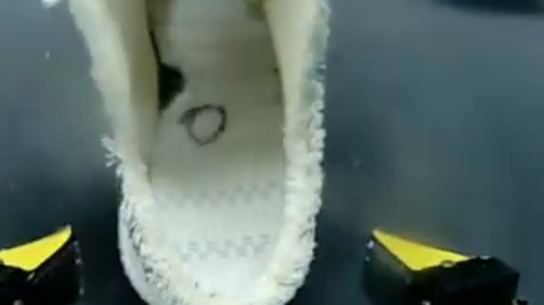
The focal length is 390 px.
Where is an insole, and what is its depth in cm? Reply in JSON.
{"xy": [218, 159], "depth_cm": 17.1}
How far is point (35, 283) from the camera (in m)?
0.077
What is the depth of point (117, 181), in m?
0.173
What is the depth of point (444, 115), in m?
0.212
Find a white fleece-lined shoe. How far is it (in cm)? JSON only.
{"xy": [230, 251], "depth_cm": 14.3}
